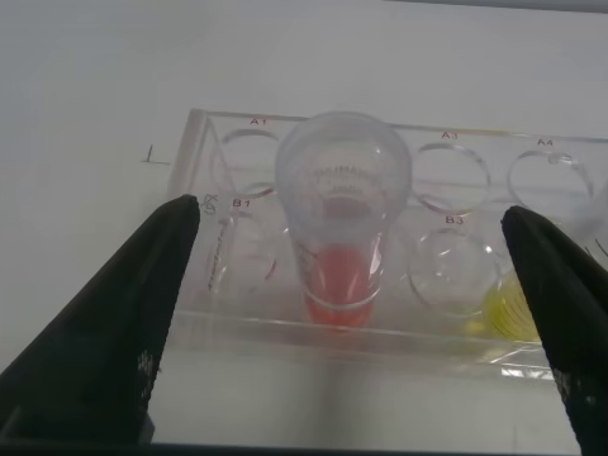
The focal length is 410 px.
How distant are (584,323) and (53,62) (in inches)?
13.24

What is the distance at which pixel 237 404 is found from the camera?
0.183 meters

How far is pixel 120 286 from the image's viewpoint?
0.084 metres

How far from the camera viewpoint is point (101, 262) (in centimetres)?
21.7

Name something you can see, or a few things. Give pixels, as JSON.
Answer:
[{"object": "clear rack", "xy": [231, 190]}]

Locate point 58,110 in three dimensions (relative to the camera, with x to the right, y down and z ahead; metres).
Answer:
(-0.157, -0.075, 0.267)

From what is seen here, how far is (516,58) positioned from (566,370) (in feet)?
0.836

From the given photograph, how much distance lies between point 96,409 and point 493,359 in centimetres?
17.4

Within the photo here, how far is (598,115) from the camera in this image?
25.1 cm

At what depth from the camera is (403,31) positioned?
0.291 metres

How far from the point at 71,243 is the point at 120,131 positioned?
0.078 metres

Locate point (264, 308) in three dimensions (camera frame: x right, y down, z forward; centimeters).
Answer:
(-1.9, 3.9, 20.1)

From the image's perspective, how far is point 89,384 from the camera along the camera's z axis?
65 mm

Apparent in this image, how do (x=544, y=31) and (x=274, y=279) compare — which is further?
(x=544, y=31)

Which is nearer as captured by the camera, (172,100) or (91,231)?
(91,231)

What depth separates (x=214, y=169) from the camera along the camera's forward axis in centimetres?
24.2

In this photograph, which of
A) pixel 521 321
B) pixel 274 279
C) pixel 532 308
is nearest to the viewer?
pixel 532 308

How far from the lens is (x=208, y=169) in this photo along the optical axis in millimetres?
242
